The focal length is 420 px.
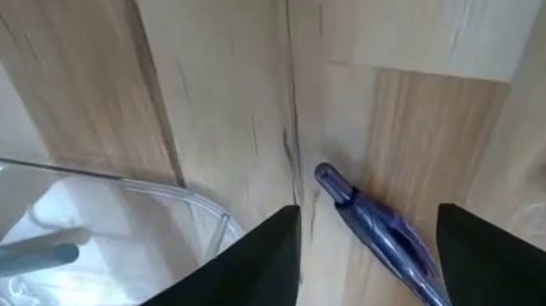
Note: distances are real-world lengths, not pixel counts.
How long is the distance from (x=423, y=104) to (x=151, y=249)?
12.1cm

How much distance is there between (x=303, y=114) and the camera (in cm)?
11.3

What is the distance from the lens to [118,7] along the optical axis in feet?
0.34

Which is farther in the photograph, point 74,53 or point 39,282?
point 39,282

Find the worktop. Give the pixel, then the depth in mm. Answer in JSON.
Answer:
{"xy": [430, 22], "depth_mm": 88}

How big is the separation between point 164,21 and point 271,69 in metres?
0.03

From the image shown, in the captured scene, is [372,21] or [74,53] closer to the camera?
[372,21]

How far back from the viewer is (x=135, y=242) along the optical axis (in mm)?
172

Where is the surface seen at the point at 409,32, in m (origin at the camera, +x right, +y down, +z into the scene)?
(0.031, -0.027, 0.091)

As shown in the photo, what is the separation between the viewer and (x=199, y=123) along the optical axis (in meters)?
0.12

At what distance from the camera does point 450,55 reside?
0.09 metres

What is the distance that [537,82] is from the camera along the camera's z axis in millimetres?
91

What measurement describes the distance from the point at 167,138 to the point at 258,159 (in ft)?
0.09

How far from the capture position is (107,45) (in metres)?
0.11

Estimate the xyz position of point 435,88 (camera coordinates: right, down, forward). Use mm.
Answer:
(40, -16, 99)

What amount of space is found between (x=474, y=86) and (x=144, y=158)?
0.329 ft

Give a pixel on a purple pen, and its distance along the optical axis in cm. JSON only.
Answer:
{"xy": [390, 243], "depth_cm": 12.6}

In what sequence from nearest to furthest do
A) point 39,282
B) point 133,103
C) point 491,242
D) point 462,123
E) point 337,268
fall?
point 491,242
point 462,123
point 133,103
point 337,268
point 39,282

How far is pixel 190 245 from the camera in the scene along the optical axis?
0.540 ft
